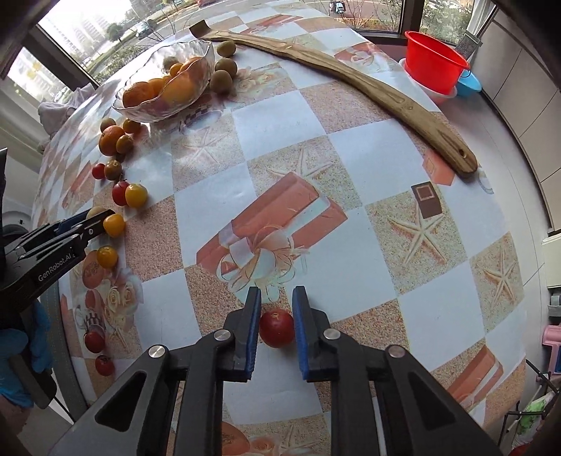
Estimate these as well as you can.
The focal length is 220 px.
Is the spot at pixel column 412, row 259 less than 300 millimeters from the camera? yes
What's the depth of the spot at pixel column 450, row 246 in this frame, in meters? 0.113
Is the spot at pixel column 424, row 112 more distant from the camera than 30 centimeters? no
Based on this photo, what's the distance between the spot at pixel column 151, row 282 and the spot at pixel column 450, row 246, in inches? 8.9
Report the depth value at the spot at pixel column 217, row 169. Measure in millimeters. 160
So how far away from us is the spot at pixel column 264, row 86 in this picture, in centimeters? 17.3
